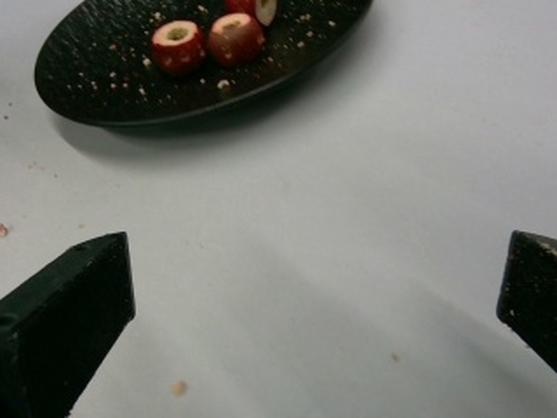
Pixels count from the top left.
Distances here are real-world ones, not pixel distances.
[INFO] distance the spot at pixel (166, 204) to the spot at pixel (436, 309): 11.7 centimetres
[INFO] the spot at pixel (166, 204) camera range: 17.0 centimetres
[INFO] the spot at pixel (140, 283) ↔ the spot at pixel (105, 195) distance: 5.6 centimetres
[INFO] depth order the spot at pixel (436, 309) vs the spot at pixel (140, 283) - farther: The spot at pixel (140, 283)
